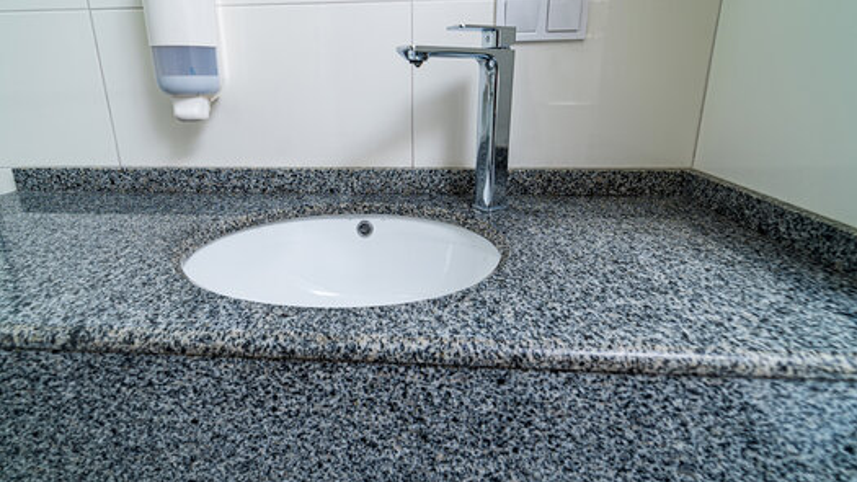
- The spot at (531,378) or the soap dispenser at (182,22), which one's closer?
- Closer: the spot at (531,378)
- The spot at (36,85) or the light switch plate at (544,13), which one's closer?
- Closer: the light switch plate at (544,13)
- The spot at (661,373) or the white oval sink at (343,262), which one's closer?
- Closer: the spot at (661,373)
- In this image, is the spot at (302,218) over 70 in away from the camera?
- no
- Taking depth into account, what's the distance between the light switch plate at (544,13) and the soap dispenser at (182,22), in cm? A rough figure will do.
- 57 cm or so.
